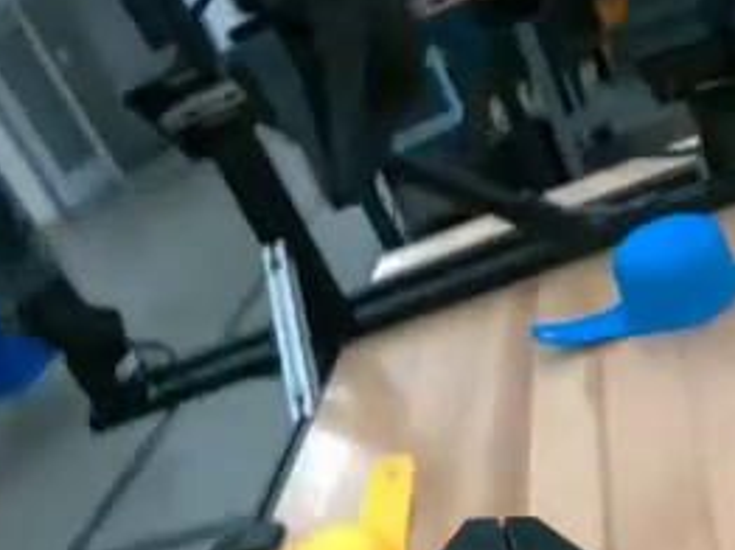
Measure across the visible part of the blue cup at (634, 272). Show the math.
Physical size ≈ 6.5 cm
Edge pixels: (624, 236), (652, 336)
Size in the image = √((652 - 624)² + (336 - 236)²) = 104 px
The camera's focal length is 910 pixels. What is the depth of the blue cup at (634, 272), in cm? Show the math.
Depth = focal length × physical size / size in the image = 910 × 6.5 / 104 = 56.9 cm
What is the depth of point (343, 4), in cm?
34.6
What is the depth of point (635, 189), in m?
0.72
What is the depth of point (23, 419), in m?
3.95
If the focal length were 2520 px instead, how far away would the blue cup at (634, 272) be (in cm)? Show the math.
Depth = focal length × physical size / size in the image = 2520 × 6.5 / 104 = 157.5 cm
